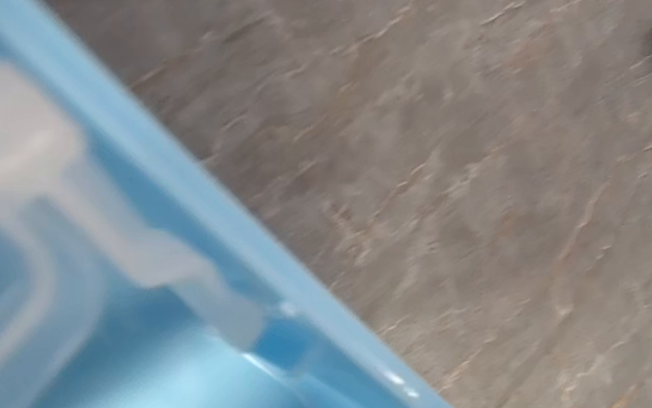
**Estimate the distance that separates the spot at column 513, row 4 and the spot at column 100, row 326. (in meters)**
0.183

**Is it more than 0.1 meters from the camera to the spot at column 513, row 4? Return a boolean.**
true

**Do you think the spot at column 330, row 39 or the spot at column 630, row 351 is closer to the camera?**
spot at column 330, row 39

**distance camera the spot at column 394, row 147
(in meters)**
0.181

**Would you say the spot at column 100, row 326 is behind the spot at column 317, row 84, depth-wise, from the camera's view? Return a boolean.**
false

